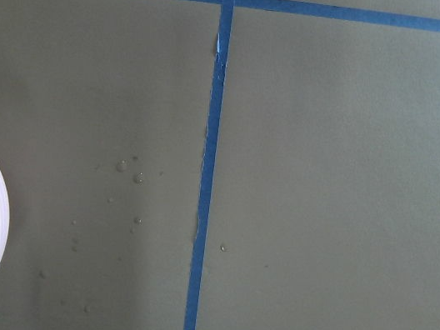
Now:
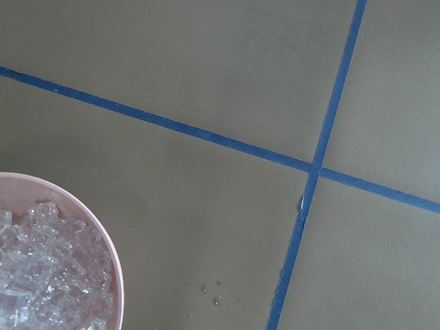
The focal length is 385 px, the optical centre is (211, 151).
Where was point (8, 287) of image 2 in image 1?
out of view
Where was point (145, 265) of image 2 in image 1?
[44, 155]
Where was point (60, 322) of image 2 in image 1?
out of view
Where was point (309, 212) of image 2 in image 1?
[228, 55]
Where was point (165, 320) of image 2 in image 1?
[83, 210]
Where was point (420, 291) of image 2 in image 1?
[371, 122]
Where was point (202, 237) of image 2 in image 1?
[105, 110]
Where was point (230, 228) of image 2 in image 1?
[136, 93]
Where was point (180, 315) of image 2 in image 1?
[99, 201]
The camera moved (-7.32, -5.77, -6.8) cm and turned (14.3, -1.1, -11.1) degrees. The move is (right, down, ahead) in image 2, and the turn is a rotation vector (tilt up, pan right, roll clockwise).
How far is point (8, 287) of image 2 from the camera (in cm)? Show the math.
Same point in image 1: out of view, so can't triangulate
Depth by eye ≈ 32.5 cm
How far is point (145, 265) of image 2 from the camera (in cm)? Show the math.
Same point in image 1: (44, 155)
Lens distortion: small
Without the rotation = (44, 155) rotated by (-14.3, 1.1, 11.1) degrees = (42, 220)
Disparity in x = 42 − 145 = -103 px
Pixels from centre = 42 − 211 = -169 px
Depth = (focal length × move right − pixels from centre × move ahead) ÷ disparity = (385 × (-7.32) − (-169) × (-6.8)) ÷ (-103) = (-2818.2 − 1149.2) ÷ (-103) = -3967.4 ÷ (-103) = 38.5 cm
